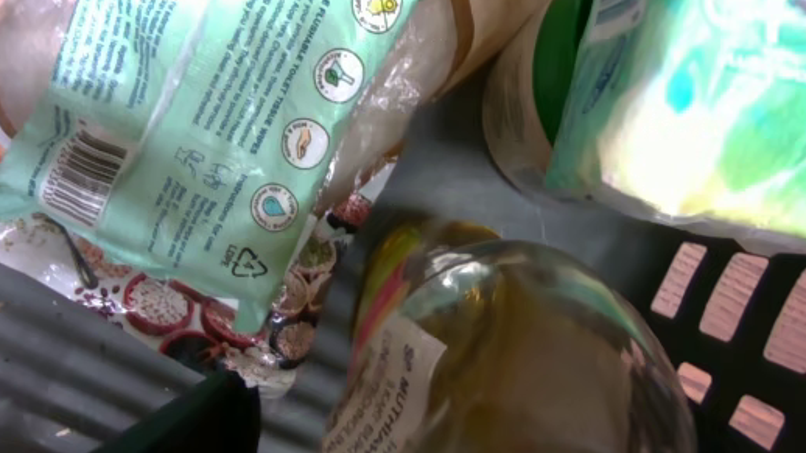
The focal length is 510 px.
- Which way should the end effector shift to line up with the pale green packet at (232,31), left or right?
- left
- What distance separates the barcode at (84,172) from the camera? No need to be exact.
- 13 cm
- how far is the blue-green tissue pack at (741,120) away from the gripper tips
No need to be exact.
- 7 cm
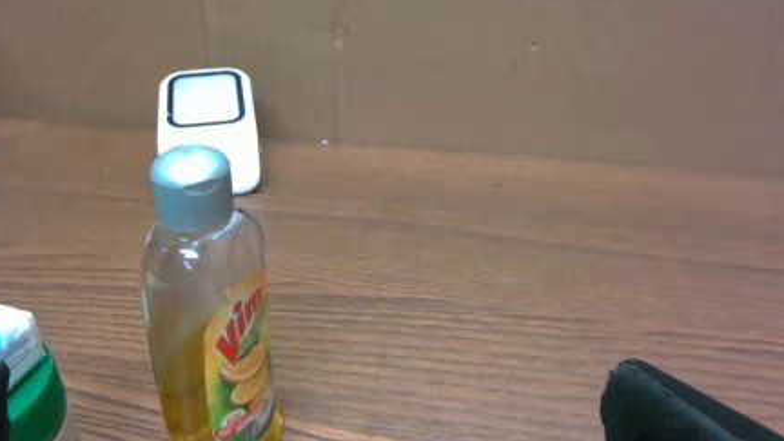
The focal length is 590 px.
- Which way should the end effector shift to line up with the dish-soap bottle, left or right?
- left
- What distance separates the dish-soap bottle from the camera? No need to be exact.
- 23 cm
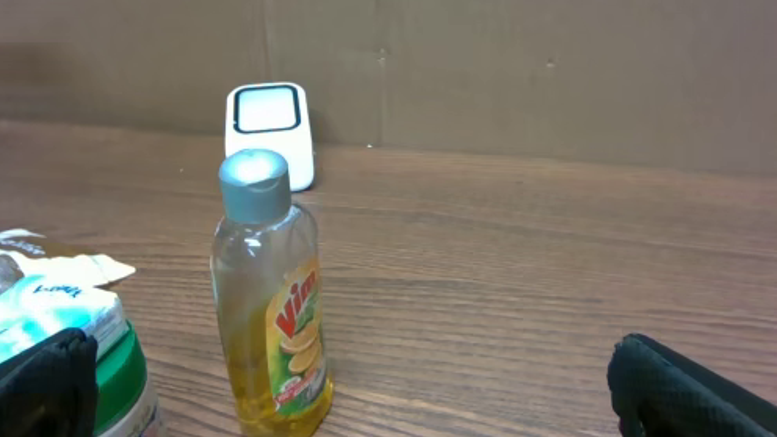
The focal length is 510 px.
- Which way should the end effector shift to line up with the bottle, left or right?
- left
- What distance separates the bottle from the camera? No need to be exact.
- 24 cm
